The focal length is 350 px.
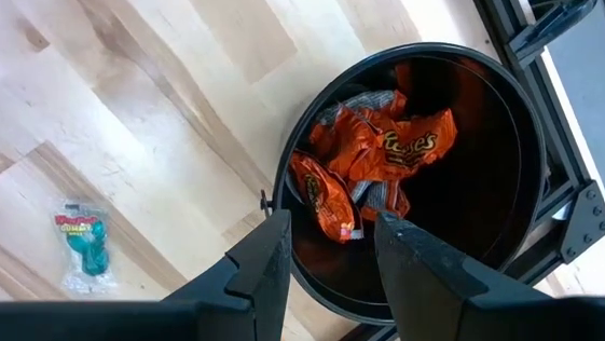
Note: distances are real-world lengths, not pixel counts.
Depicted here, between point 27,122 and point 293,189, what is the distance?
185mm

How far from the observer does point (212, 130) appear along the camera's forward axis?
0.844ft

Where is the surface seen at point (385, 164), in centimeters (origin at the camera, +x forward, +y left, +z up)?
(24.1, -5.7, 0.4)

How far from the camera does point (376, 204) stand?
271mm

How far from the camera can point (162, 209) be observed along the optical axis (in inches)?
10.36

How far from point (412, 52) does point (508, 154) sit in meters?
0.096

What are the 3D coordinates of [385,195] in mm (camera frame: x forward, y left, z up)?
(264, -63, -19)

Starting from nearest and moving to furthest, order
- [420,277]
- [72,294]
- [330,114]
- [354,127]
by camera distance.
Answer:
[420,277] < [354,127] < [330,114] < [72,294]

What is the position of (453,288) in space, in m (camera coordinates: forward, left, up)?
(0.064, -0.028, -0.022)

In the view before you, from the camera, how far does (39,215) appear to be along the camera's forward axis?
0.809 feet

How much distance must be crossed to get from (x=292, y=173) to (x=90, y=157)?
0.142m

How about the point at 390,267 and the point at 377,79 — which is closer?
the point at 390,267

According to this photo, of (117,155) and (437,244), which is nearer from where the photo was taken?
(437,244)

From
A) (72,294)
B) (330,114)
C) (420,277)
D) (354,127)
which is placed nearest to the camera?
(420,277)

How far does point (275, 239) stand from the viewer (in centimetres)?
8.4

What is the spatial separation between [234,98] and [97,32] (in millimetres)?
96

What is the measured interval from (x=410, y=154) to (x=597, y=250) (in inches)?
11.36

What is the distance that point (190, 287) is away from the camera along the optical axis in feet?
0.205

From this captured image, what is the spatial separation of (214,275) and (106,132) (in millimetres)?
218

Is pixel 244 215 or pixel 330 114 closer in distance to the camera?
pixel 330 114

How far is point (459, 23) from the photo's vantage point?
0.275 metres

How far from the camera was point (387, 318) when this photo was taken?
0.614 ft

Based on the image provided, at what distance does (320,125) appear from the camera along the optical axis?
24.1 centimetres
